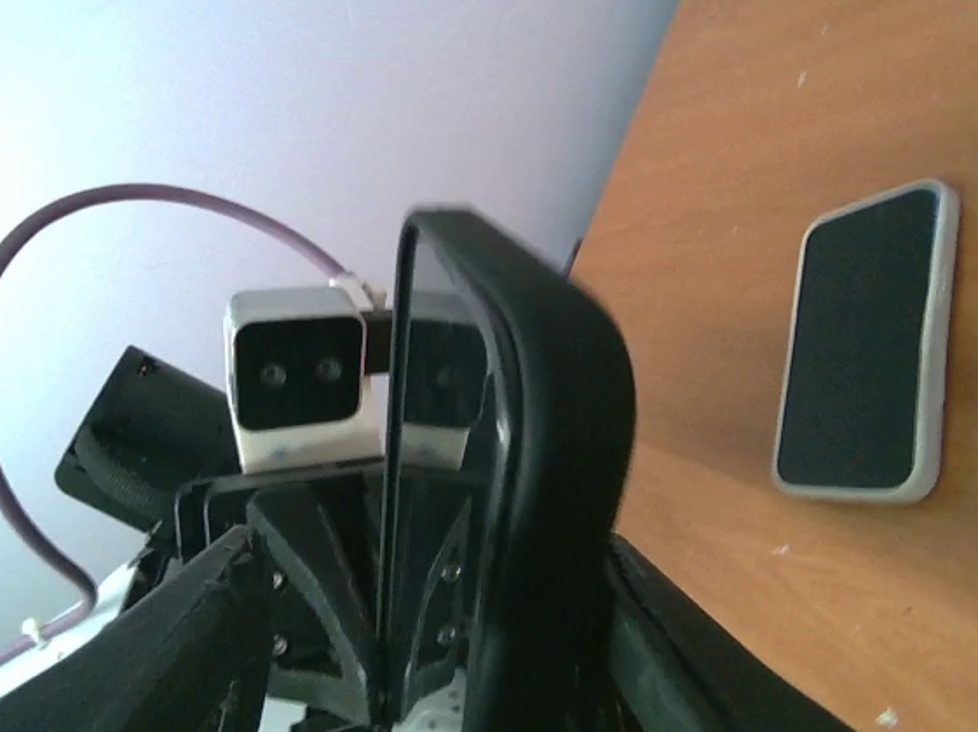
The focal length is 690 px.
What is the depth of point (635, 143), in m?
0.632
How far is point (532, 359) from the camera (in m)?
0.068
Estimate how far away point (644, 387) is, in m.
0.481
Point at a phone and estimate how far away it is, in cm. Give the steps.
Pixel: (860, 424)
Edge pixels: (790, 332), (945, 344)
Size in pixels = √((945 − 790)² + (344 − 332)²) = 155 px
Real size ≈ 7.4 cm
Distance from the camera = focal length × real size / size in pixels = 690 × 7.4 / 155 = 32.9 cm
